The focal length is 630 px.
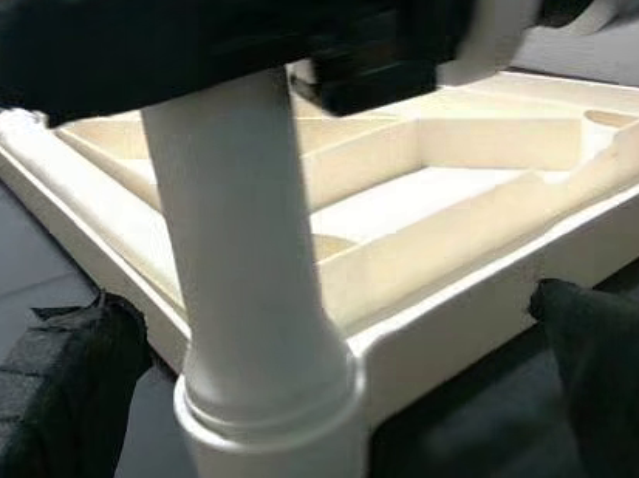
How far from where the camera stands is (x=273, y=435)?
0.137 m

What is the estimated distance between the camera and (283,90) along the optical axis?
12.1cm

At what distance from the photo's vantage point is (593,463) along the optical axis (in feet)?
0.276

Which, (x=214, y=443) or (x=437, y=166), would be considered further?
(x=437, y=166)

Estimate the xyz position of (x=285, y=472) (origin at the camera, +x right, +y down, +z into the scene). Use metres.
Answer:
(-0.008, 0.053, 0.139)

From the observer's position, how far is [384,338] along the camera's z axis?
17.3 centimetres

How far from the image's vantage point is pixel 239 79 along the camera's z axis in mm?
109

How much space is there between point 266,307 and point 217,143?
37mm

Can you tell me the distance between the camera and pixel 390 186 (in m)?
0.368

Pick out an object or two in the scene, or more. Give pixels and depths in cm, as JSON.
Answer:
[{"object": "socket", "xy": [268, 429], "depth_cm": 13.7}]

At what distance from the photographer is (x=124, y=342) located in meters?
0.089

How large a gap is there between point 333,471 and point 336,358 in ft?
0.089

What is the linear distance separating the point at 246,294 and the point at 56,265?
199mm

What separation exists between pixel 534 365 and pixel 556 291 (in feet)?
0.311

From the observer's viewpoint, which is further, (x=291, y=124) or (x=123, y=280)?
(x=123, y=280)

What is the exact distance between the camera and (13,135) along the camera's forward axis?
428 millimetres

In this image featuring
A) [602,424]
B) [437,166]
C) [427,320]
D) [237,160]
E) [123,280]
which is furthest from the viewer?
[437,166]

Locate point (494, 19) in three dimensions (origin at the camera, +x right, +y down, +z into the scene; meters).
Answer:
(0.033, -0.042, 0.121)
